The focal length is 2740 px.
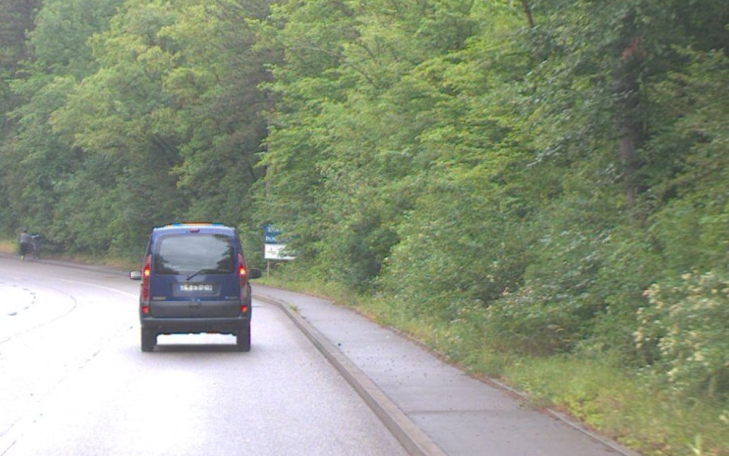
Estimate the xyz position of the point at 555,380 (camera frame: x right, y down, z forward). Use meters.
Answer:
(1.88, 1.50, 27.11)

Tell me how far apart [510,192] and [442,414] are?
2197 cm

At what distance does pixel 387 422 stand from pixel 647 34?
7.55 m

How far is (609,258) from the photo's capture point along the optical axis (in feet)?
105

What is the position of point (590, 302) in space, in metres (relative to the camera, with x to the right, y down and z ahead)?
(2.69, 0.89, 32.82)

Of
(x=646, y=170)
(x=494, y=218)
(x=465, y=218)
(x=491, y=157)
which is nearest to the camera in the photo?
(x=646, y=170)

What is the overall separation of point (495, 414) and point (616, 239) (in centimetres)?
859

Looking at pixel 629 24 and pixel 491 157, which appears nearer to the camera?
pixel 629 24

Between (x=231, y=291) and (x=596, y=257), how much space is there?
7.13 meters

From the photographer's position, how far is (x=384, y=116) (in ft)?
225

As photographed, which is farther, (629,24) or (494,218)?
(494,218)

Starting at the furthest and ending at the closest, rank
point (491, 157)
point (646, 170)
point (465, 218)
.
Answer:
point (465, 218) → point (491, 157) → point (646, 170)

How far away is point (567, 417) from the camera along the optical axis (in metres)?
23.9

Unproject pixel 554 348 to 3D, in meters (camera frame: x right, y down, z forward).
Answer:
(2.29, 1.44, 33.06)

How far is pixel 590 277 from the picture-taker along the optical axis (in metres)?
33.0

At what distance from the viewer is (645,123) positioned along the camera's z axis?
102 feet

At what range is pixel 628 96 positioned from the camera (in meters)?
30.6

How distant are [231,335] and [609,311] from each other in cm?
838

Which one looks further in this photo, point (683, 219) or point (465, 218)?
point (465, 218)

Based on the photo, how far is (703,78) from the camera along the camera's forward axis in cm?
3053

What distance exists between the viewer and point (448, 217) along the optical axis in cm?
5145

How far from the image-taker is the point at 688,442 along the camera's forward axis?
19.1 meters

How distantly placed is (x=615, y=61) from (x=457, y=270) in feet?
48.6
